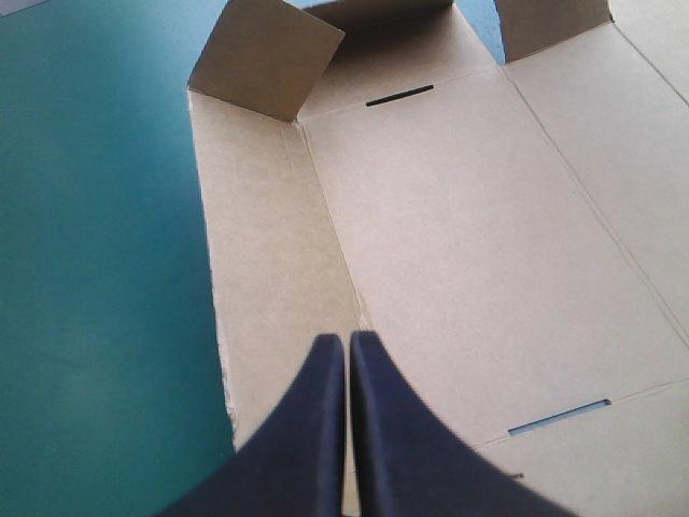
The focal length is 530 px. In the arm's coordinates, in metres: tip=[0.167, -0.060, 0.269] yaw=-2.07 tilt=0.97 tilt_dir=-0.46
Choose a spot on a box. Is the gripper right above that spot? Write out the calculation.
Box: at (429, 194)
Going straight down, the gripper lands at: (369, 502)
Gap right in the picture ≈ 0.053 m
Gap up in the picture ≈ 0.195 m
Picture right, in the arm's axes = (cos(yaw), sin(yaw)) = (cos(-2.07), sin(-2.07)) = (-0.479, -0.878)
Picture up, in the arm's axes = (-sin(yaw), cos(yaw)) = (0.878, -0.479)
Move = gap right × picture right + gap up × picture up = 0.053 × (-0.479, -0.878) + 0.195 × (0.878, -0.479) = (0.146, -0.140) m
Target = tip + move = (0.167, -0.060) + (0.146, -0.140) = (0.313, -0.200) m
Length of the move = √(0.146² + (-0.140)²) = 0.202 m
Lined up (within 0.02 m)? 0.202 ≥ 0.02, so no
